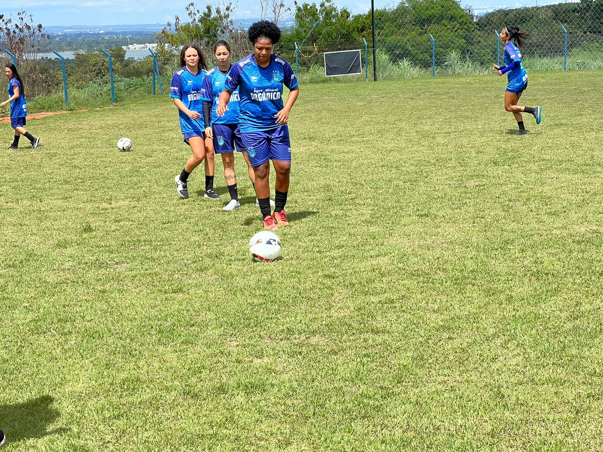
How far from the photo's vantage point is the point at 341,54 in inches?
1266

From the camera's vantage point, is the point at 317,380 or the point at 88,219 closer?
the point at 317,380

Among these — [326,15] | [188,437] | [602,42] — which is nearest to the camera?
[188,437]

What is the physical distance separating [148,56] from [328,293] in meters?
28.8

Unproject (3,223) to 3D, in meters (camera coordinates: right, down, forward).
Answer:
(-3.55, -0.02, 7.80)

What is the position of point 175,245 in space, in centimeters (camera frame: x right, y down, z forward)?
(-128, 20, 664)

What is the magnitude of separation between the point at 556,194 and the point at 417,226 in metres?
2.13

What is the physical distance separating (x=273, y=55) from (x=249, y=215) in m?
1.97

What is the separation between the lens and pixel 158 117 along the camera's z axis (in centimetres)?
2006

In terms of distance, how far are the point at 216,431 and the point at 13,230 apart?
5.21m

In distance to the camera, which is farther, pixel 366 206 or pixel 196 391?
pixel 366 206

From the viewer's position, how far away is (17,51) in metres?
26.4

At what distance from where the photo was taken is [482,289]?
5.02 metres

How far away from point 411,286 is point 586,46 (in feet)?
107

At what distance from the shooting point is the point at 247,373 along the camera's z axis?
386 centimetres

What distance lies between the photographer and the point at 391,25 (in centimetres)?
3981

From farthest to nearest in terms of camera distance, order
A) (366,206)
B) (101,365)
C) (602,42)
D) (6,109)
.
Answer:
(602,42)
(6,109)
(366,206)
(101,365)

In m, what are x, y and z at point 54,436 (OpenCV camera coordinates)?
(-1.24, 1.06, 3.28)

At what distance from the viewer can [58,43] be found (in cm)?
3344

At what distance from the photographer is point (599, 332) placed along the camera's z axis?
4188mm

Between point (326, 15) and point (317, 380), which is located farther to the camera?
point (326, 15)

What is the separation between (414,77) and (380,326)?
29.8 metres

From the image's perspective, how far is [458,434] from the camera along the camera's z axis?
10.4 feet
